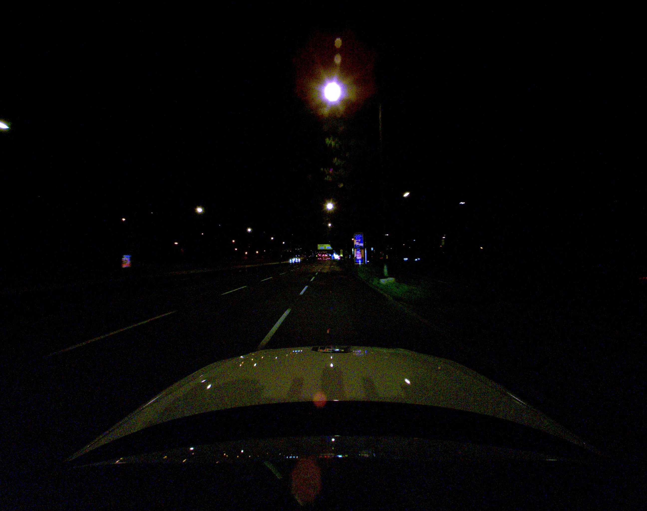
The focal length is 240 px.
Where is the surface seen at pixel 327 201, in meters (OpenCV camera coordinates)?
(-0.05, -3.81, 17.68)

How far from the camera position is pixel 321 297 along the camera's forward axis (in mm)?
8995

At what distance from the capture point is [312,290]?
10763mm

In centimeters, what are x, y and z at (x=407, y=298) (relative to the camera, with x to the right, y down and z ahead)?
(271, 149, 820)

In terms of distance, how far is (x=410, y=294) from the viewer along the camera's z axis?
8361 millimetres

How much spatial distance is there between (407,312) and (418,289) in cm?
257

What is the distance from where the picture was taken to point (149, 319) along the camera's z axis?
5.78 meters

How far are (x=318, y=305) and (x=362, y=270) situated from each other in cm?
1310

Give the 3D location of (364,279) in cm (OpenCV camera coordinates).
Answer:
(226, 159, 1508)

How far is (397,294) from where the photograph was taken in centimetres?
890

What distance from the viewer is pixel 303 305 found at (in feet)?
24.4

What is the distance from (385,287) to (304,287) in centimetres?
408

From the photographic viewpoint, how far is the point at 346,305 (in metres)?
7.59

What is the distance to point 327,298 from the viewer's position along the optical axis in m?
8.78

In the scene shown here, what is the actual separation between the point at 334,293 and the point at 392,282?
2.36 meters

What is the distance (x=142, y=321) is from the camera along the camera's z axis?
562cm
